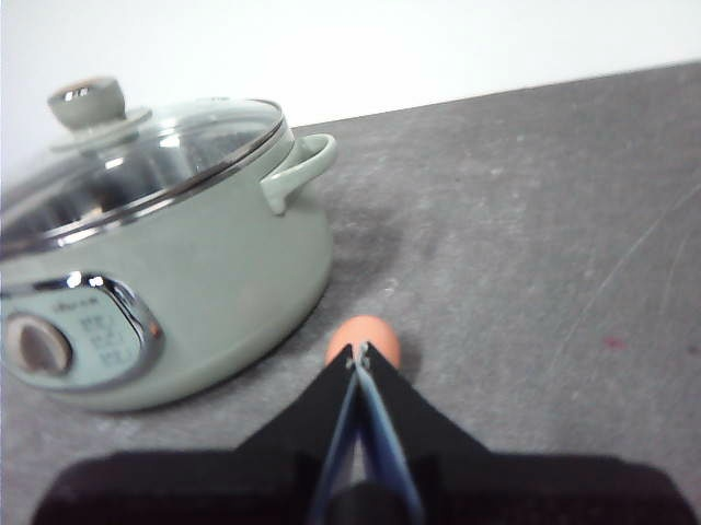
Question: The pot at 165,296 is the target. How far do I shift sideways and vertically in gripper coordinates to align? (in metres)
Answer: The gripper should go 0.108m to the left and 0.047m down.

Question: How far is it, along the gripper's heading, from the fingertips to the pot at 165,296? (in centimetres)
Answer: Something like 13.6cm.

